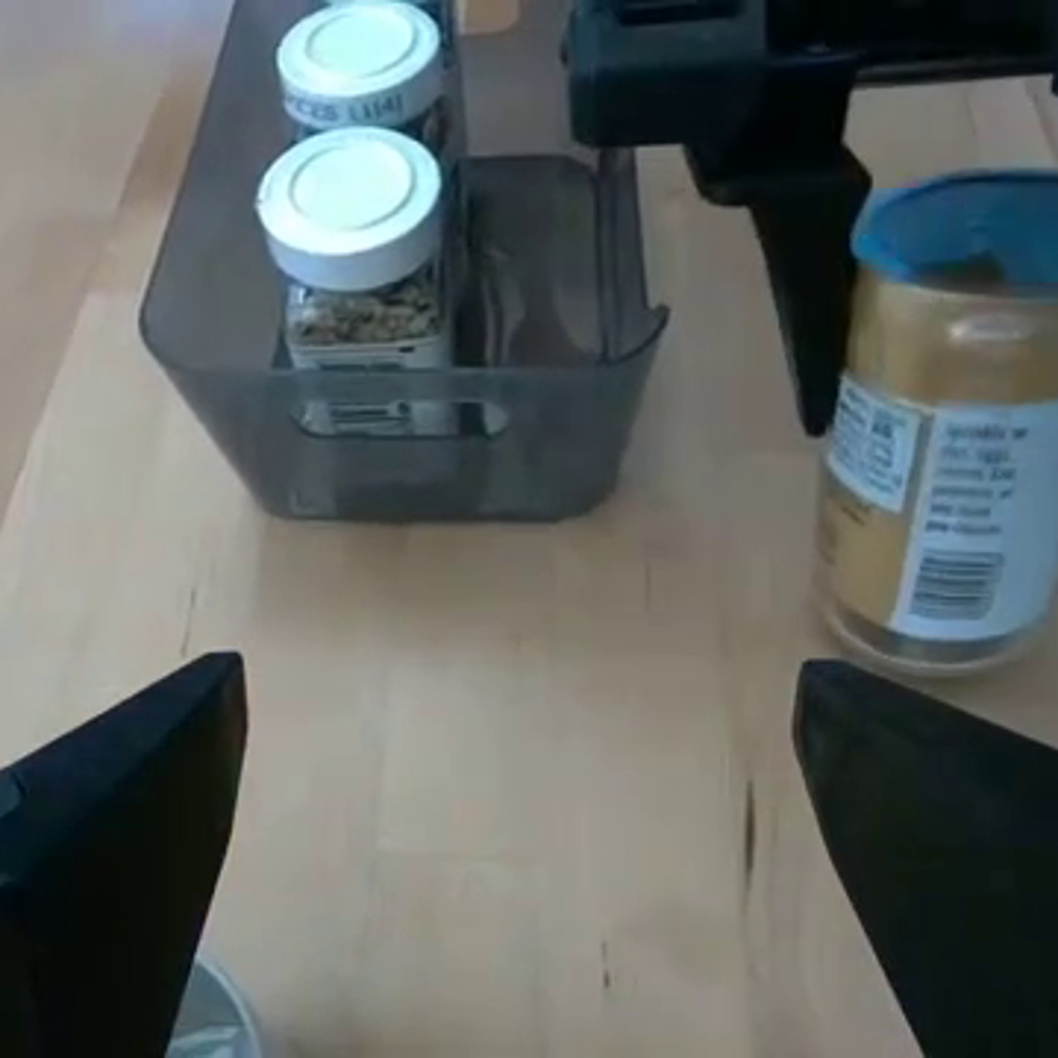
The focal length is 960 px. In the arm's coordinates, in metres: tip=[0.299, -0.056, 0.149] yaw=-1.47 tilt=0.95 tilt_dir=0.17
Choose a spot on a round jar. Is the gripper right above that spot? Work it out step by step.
Round jar: pixel (968, 427)
Where the gripper would land: (512, 965)
Error right in the image ≈ 0.099 m
Error up in the image ≈ 0.082 m
Image right, in the arm's axes = (cos(yaw), sin(yaw)) = (cos(-1.47), sin(-1.47)) = (0.101, -0.995)
Image up, in the arm's axes = (-sin(yaw), cos(yaw)) = (0.995, 0.101)
Move = error right * image right + error up * image up = 0.099 * (0.101, -0.995) + 0.082 * (0.995, 0.101) = (0.092, -0.090) m
Target = tip + move = (0.299, -0.056) + (0.092, -0.090) = (0.391, -0.146) m
Length of the move = sqrt(0.092^2 + (-0.090)^2) = 0.129 m
Lined up (within 0.02 m)? 0.129 >= 0.02, so no
